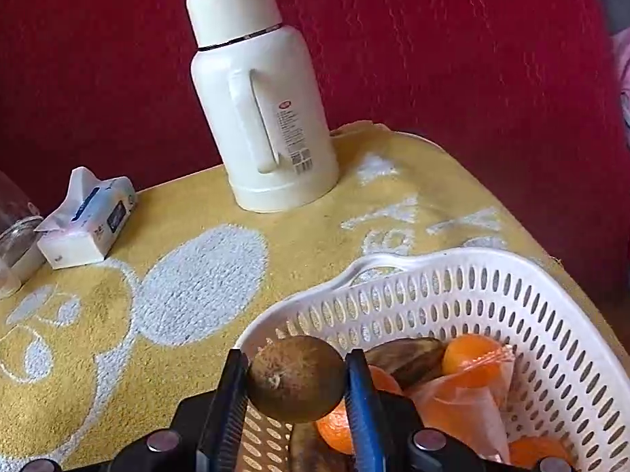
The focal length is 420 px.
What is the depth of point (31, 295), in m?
0.442
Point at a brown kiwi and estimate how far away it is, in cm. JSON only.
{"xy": [298, 375], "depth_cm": 10.6}
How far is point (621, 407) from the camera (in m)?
0.119
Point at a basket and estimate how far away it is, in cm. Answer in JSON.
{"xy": [570, 390], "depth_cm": 15.6}
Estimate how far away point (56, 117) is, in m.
0.910
